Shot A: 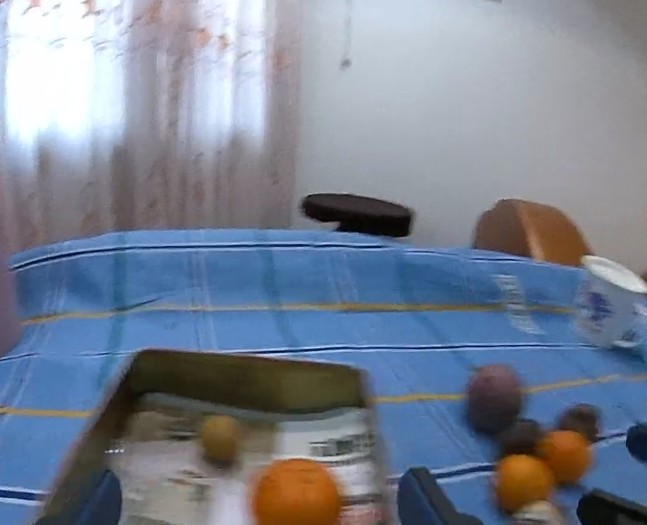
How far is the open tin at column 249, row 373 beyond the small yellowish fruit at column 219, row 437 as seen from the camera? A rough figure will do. 4 cm
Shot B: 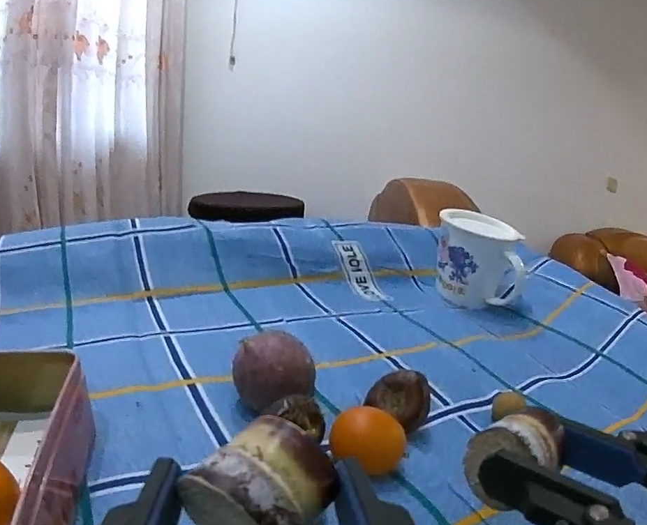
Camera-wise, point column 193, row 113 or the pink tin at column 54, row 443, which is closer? the pink tin at column 54, row 443
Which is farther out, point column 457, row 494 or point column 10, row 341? point column 10, row 341
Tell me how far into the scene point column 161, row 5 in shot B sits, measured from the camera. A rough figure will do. 195 cm
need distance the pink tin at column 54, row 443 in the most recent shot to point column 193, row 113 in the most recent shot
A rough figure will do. 264 cm
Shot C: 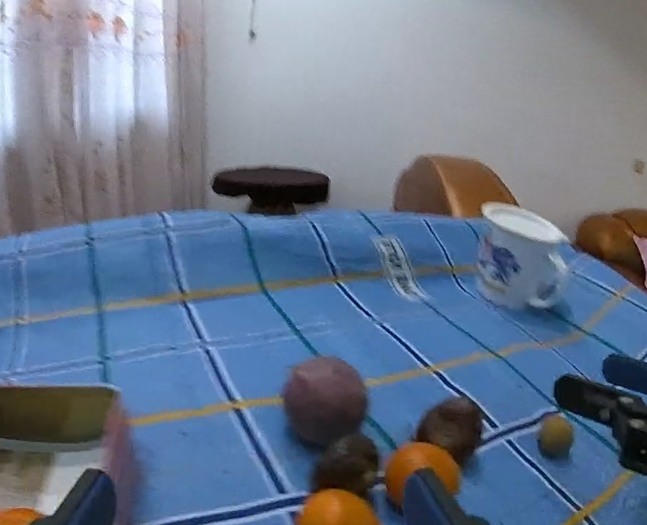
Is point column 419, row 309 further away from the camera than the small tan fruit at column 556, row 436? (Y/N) Y
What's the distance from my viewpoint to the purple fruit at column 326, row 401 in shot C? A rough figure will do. 21 cm
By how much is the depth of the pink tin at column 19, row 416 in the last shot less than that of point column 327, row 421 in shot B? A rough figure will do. 6 cm
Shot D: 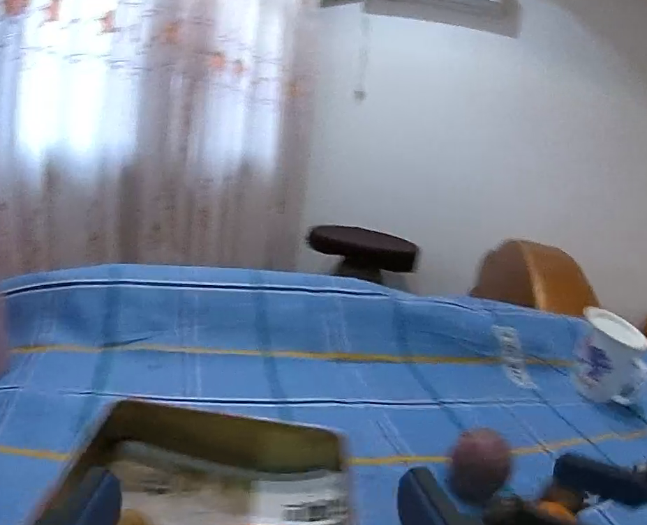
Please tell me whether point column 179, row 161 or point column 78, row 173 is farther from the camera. point column 179, row 161
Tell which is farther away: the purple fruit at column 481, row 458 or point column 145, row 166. point column 145, row 166
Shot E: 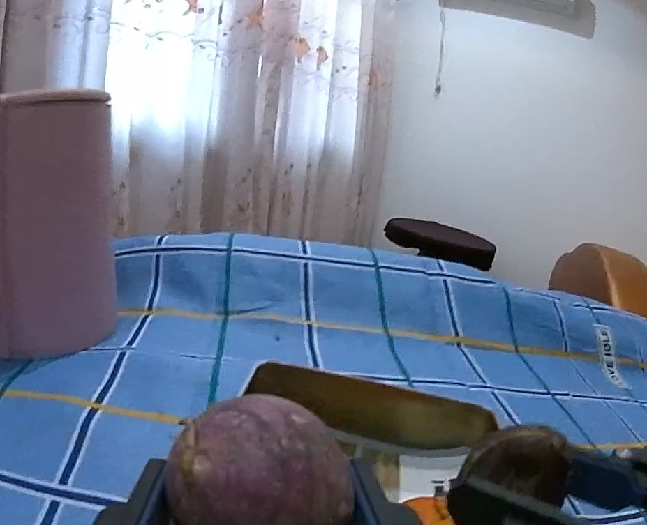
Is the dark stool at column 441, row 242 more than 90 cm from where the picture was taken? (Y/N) Y
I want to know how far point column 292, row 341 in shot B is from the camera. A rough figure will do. 24 cm
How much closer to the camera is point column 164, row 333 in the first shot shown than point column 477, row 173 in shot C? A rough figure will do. 115 cm
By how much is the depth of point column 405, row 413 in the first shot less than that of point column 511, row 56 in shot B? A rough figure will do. 206 cm
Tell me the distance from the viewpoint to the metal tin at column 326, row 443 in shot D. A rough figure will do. 24 cm
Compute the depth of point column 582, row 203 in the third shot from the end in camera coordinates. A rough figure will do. 248 cm
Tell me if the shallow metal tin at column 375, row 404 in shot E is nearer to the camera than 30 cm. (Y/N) Y
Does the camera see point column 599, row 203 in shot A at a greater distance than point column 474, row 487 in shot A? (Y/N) Y
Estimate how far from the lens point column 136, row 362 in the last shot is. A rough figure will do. 30 cm
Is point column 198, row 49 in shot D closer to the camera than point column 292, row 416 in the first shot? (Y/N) N
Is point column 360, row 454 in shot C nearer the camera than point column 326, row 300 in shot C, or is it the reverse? point column 360, row 454 in shot C
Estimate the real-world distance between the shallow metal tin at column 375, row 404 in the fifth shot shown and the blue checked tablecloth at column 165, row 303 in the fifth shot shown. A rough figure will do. 24 cm
